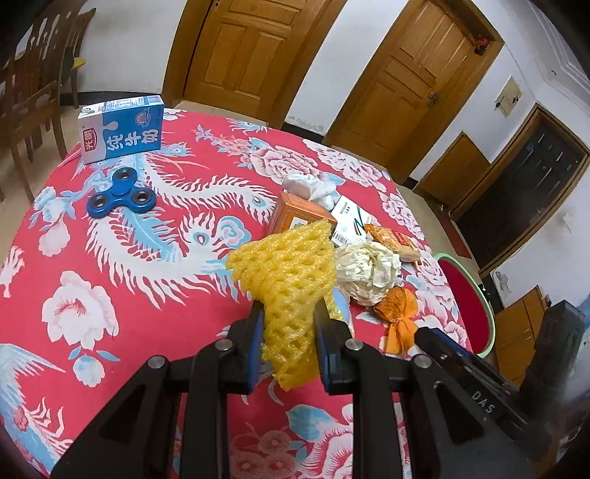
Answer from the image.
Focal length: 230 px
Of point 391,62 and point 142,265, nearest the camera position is point 142,265.
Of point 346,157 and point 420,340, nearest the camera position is point 420,340.
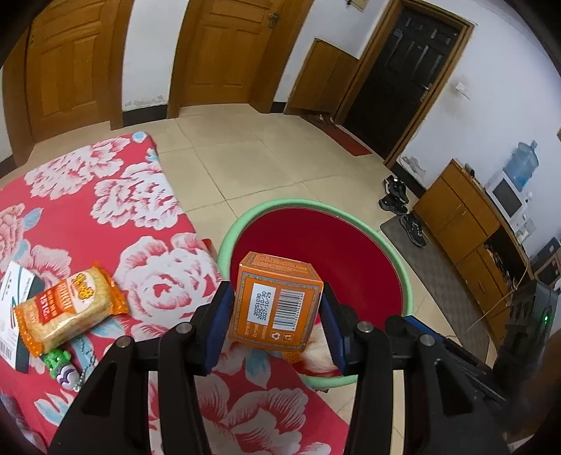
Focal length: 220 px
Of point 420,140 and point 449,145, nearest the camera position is point 449,145.
